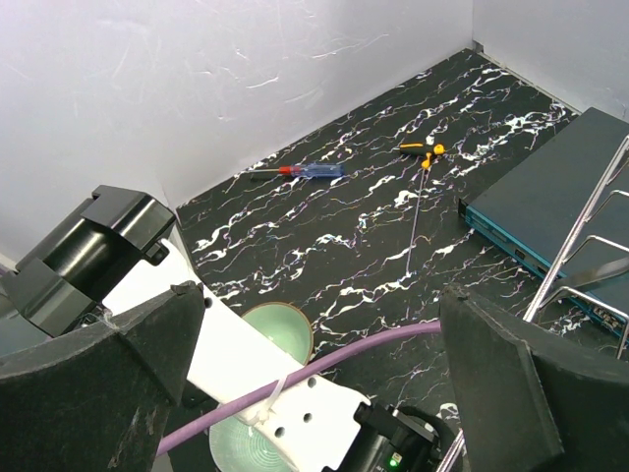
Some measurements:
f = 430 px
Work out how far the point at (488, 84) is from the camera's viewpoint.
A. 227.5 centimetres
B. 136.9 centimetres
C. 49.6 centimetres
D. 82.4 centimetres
D.
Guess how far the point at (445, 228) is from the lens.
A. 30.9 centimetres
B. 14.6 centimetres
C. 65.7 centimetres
C.
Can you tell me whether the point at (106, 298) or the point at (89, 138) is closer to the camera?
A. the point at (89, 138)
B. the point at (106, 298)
B.
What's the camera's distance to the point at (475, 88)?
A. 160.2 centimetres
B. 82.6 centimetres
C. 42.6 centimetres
B.
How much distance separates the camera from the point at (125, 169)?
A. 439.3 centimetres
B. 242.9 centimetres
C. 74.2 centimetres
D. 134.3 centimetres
C.
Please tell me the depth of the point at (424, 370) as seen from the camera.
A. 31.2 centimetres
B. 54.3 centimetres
B.
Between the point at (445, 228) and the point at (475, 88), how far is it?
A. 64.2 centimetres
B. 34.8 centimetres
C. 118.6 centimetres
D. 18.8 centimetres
B.
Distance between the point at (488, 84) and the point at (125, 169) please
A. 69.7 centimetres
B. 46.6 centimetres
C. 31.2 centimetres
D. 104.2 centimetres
A.
